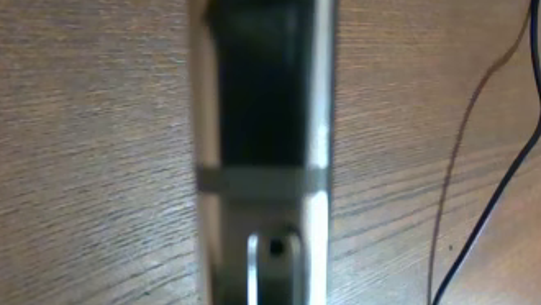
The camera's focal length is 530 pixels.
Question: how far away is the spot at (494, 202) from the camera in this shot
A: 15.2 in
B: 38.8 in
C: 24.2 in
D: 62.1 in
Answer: A

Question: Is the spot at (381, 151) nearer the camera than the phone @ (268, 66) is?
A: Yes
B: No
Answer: B

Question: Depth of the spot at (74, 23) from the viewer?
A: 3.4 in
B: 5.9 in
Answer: B

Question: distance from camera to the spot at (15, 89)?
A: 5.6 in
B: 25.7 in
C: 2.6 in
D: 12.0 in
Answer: A

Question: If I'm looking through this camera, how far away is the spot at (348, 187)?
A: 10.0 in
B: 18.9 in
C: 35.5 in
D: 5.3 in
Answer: A

